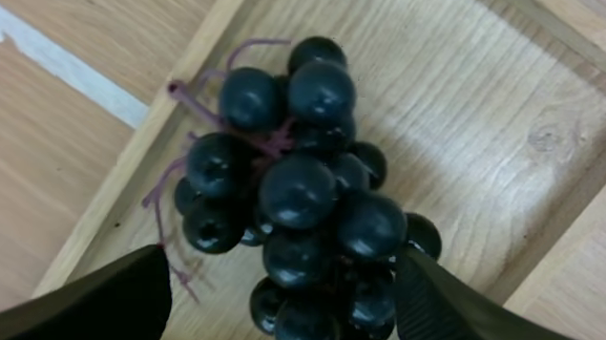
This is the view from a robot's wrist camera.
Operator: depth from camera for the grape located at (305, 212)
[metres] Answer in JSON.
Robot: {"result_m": 0.111}
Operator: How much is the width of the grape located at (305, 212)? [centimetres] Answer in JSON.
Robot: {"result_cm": 2.1}
